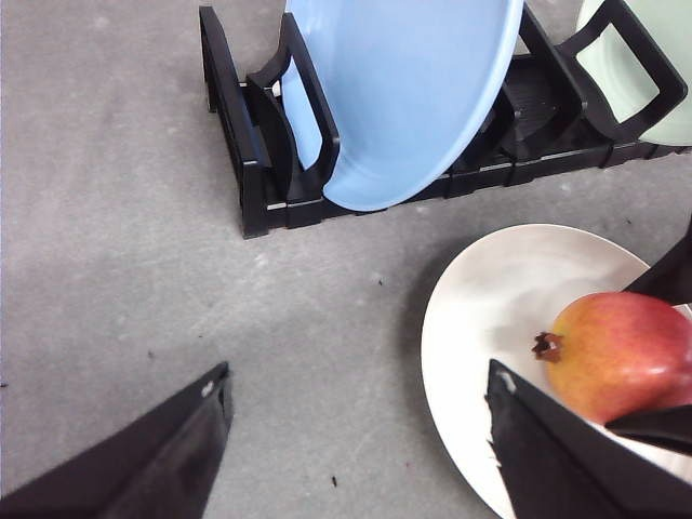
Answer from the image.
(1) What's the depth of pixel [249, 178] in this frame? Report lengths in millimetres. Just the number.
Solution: 272
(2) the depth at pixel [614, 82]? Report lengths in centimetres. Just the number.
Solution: 42.1
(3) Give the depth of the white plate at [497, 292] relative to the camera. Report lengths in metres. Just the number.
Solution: 0.337
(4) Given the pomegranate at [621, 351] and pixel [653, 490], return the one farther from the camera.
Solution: pomegranate at [621, 351]
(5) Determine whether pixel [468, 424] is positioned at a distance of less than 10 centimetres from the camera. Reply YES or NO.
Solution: NO
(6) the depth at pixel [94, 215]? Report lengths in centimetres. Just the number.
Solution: 31.3
